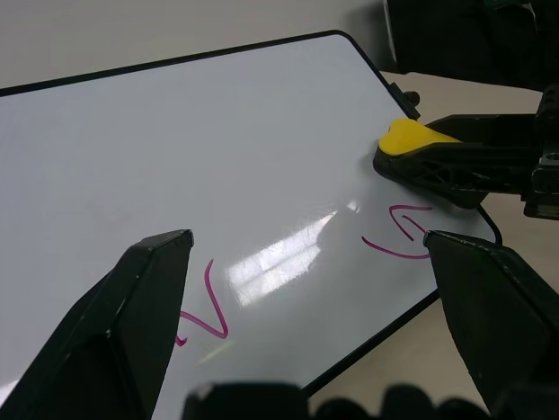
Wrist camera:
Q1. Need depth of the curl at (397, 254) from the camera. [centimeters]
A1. Roughly 22.9 cm.

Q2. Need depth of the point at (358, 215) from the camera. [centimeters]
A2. Roughly 23.0 cm.

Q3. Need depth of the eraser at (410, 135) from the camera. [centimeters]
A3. Roughly 22.4 cm.

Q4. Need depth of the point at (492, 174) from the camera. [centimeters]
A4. Roughly 18.4 cm.

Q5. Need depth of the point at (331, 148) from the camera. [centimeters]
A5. Roughly 24.3 cm.

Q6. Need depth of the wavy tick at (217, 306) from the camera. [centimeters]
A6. Roughly 17.6 cm.

